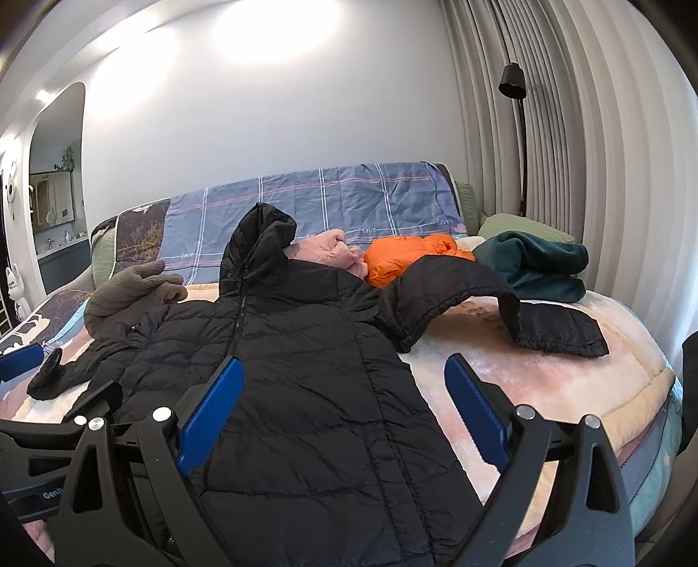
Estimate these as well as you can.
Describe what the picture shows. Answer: Robot gripper jaws with blue pads frame a black hooded puffer jacket laid out on a bed-like surface, with other soft items in several colours behind it and a lamp by pale curtains.
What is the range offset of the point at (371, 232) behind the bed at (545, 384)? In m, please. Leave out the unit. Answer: 0.973
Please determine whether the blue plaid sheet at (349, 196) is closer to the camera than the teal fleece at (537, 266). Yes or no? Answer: no
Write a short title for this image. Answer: Robot Grippers Facing a Puffer Jacket
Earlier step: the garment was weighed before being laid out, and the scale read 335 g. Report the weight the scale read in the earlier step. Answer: The scale read 335 g.
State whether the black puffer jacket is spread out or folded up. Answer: The black puffer jacket is spread out.
